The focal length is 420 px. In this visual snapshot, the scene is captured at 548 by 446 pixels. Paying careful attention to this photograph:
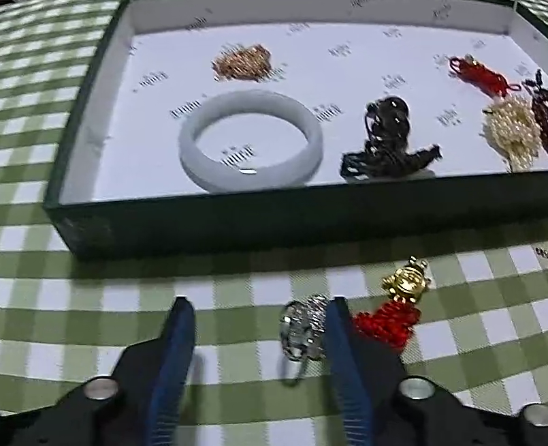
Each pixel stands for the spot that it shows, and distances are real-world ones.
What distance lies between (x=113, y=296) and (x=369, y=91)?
0.593 feet

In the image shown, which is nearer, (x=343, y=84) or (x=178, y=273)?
(x=178, y=273)

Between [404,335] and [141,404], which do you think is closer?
[141,404]

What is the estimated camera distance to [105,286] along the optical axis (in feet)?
0.51

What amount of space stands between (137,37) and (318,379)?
0.874ft

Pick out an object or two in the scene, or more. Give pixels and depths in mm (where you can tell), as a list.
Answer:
- green tray [329, 219]: 155 mm
- jade bangle [249, 148]
- silver key ring [303, 329]
- gold charm [397, 305]: 144 mm

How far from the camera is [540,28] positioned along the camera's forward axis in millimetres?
270

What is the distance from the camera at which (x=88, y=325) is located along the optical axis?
0.469ft

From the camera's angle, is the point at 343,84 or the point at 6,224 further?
the point at 343,84

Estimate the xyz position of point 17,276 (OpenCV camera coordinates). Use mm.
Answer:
(-108, 24, 153)

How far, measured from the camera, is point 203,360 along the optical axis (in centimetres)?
13.8

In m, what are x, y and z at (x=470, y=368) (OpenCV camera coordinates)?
(0.072, 0.054, 0.136)

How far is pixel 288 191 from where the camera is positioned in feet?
0.45

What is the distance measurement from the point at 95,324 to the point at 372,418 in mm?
111

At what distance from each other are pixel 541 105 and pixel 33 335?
30.4cm

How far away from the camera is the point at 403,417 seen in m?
0.07

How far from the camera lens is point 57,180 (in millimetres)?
144

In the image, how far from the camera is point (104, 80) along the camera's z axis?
209mm
